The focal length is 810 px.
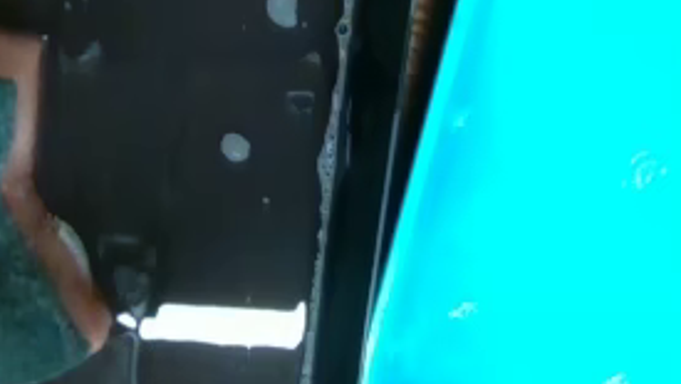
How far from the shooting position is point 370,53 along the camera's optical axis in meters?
0.21

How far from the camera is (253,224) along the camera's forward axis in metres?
0.23

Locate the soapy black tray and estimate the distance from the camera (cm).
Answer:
(229, 16), 20.3 cm

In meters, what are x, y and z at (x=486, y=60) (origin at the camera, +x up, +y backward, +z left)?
(0.036, -0.225, -0.040)

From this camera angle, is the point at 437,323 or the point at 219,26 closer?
the point at 219,26

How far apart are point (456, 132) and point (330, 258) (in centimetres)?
5.1

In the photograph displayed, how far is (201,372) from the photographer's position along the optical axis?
0.801ft

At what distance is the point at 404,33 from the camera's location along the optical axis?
197 millimetres

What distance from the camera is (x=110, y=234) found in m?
0.22

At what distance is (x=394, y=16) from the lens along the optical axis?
7.81 inches

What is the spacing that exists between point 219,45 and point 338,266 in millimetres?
71

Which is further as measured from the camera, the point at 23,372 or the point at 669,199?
the point at 669,199

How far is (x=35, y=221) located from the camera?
0.21m

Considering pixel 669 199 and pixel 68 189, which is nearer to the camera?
pixel 68 189

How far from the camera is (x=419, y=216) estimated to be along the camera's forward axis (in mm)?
241

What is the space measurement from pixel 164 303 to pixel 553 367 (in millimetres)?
130

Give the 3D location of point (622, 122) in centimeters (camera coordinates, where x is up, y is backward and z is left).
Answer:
(2.0, -24.0, -8.1)

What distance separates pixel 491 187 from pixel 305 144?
5.9 cm
